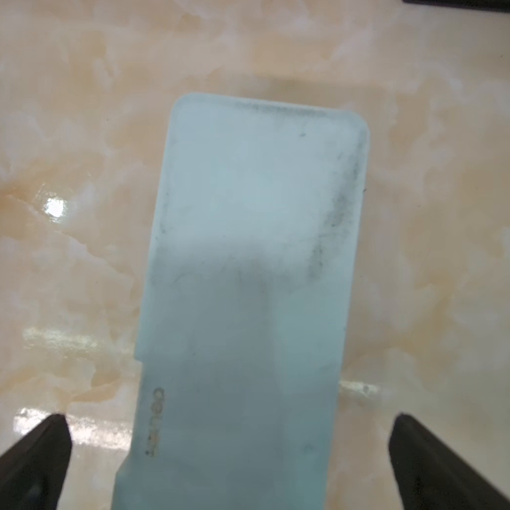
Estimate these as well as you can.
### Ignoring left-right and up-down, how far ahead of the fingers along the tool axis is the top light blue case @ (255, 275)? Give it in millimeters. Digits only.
25

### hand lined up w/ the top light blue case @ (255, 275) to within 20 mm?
no

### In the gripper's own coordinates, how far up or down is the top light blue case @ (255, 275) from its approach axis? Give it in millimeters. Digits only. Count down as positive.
-37

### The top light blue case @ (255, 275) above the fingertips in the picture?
yes

